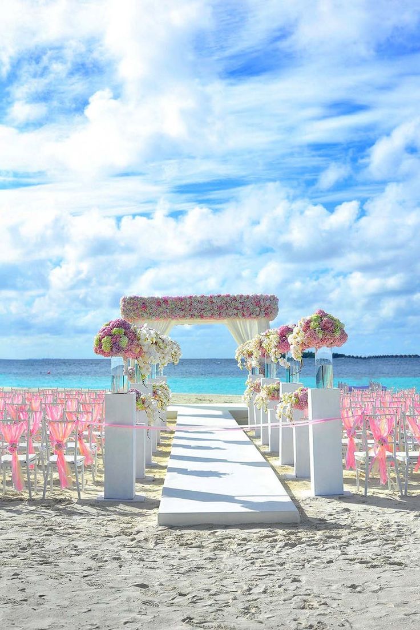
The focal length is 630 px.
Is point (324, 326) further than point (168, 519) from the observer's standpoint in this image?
Yes

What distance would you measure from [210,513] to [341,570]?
1.56 m

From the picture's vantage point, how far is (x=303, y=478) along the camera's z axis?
308 inches

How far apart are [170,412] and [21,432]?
966 cm

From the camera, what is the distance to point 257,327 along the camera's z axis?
727 inches

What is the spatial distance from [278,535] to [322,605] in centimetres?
153

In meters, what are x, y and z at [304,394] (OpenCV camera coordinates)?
(1.17, 0.98, 7.80)

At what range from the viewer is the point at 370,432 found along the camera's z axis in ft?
31.6

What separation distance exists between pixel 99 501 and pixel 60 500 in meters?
0.41

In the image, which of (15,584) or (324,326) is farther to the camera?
(324,326)

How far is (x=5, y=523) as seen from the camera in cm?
543

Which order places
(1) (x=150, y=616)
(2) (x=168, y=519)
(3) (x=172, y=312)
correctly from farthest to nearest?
1. (3) (x=172, y=312)
2. (2) (x=168, y=519)
3. (1) (x=150, y=616)

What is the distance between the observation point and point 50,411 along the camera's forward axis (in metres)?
7.32

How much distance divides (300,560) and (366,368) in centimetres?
5873

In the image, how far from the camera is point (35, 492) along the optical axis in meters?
6.76

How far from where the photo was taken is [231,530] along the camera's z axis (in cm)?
516

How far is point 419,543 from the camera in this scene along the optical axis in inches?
186

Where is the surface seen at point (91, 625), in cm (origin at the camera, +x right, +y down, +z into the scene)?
(-60, 158, 321)

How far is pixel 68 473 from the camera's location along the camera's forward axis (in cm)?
700

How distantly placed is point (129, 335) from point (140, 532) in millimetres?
2603

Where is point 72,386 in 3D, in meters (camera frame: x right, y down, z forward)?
(-9.09, 4.72, 41.66)

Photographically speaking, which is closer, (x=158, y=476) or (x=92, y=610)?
(x=92, y=610)

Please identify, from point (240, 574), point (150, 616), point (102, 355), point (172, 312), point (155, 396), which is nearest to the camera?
point (150, 616)
